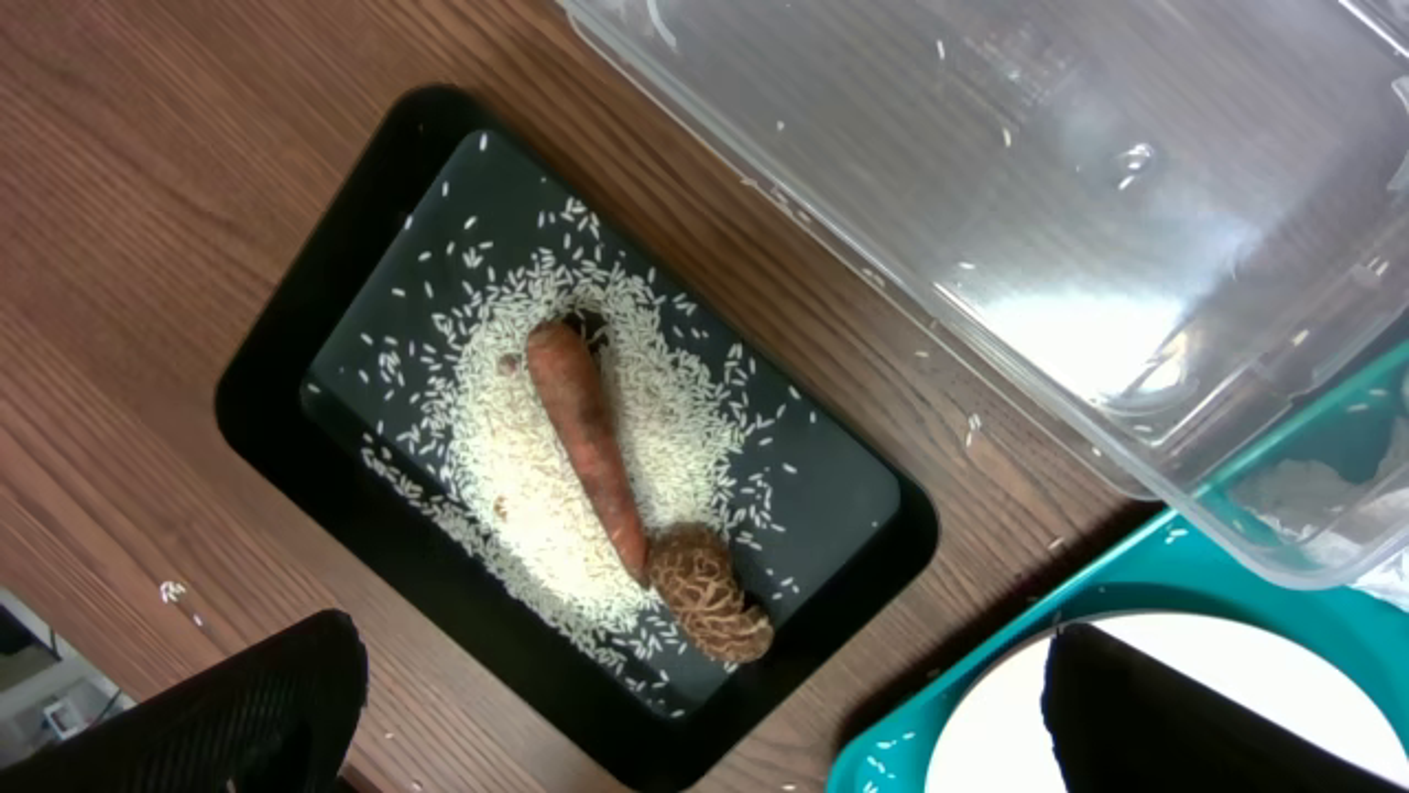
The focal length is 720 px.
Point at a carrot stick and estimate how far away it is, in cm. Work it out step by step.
Pixel: (560, 362)
Edges: (543, 325), (644, 562)
Apparent size = sqrt((644 - 543)**2 + (562 - 325)**2) = 258 px
Actual size ~ 11.2 cm
Depth = focal length * actual size / apparent size = 720 * 11.2 / 258 = 31.3 cm
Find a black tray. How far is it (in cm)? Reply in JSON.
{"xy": [657, 723], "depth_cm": 34.6}
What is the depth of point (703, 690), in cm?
34.2
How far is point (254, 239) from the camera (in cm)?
33.4
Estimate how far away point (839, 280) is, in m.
0.299
